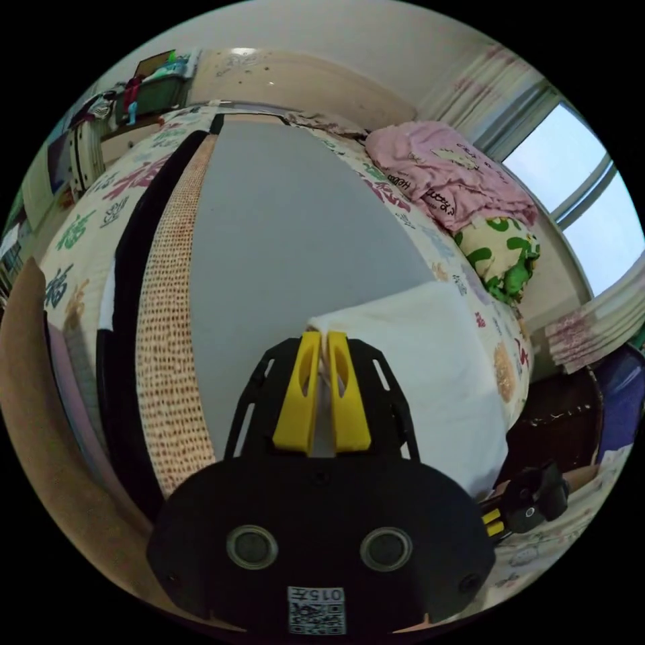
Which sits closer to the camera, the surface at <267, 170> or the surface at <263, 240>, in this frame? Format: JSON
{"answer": "surface at <263, 240>"}
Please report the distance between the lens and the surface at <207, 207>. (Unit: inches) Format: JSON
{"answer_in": 11.1}
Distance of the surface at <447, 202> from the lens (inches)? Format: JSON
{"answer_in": 28.5}
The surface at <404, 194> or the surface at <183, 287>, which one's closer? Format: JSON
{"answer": "surface at <183, 287>"}
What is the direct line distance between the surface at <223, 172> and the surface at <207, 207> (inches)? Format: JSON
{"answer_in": 7.5}
